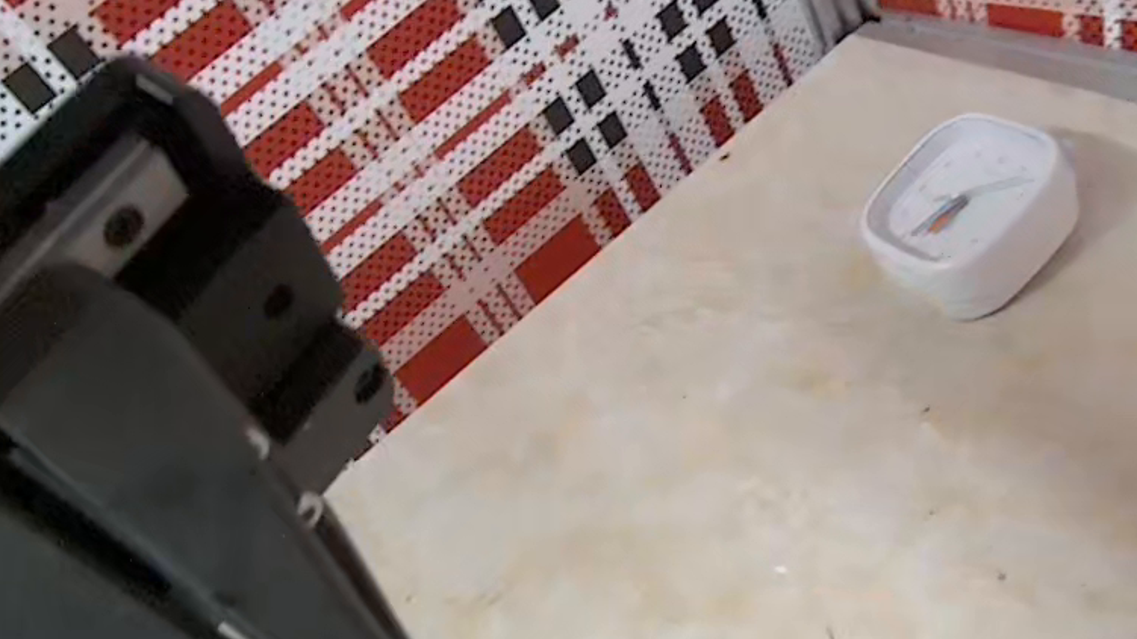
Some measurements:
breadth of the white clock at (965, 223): 4 inches.
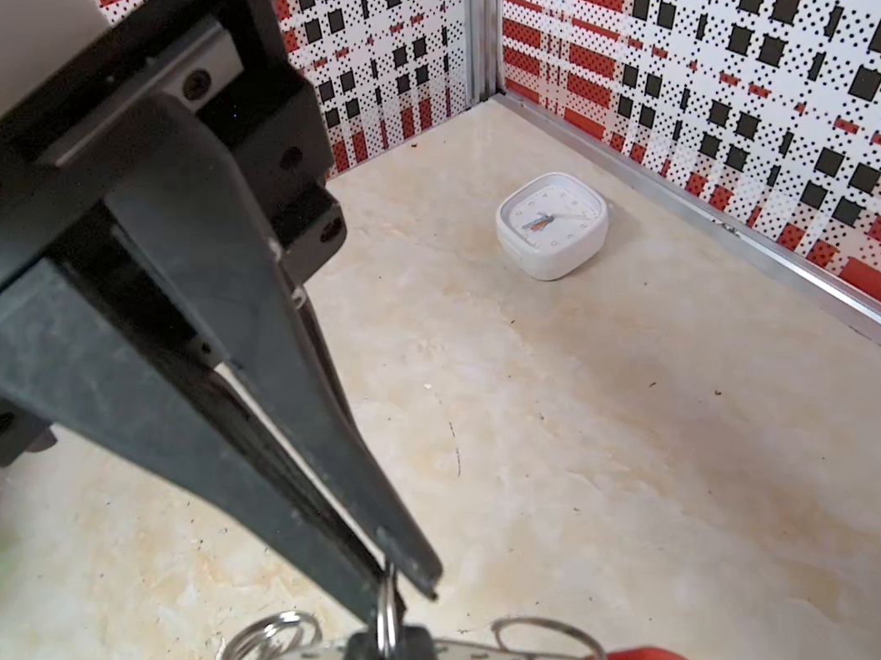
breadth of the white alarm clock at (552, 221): 4 inches.
